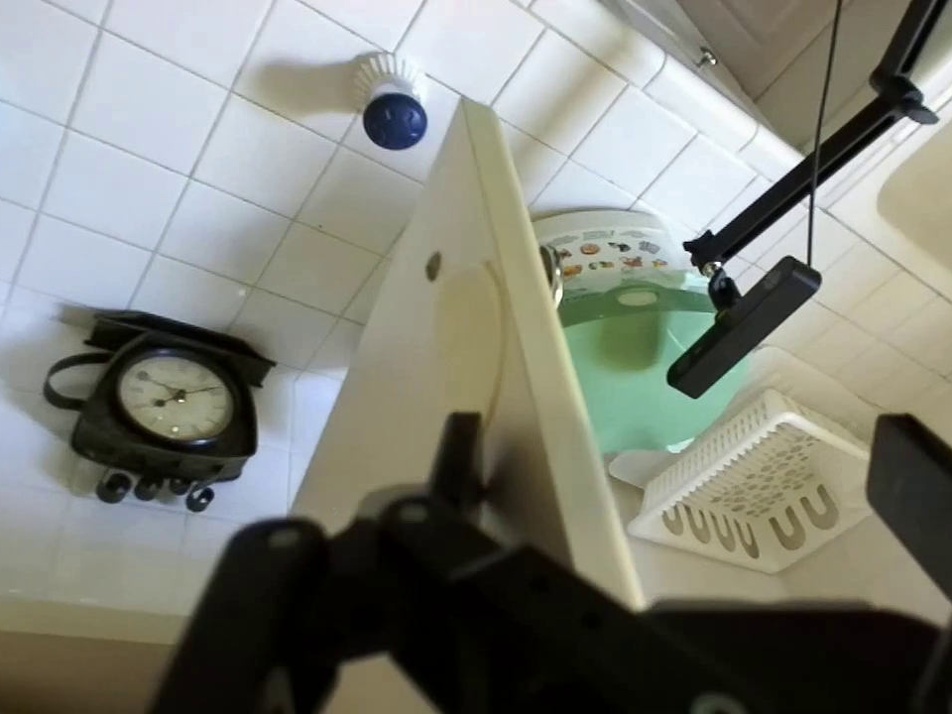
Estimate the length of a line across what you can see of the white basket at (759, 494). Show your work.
Physical size ≈ 35.0 cm
Opposite edges: (680, 547), (847, 430)
Apparent size = sqrt((847 - 680)^2 + (547 - 430)^2) = 204 px
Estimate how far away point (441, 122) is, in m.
0.756
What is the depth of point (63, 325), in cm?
84.2
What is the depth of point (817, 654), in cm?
8.7
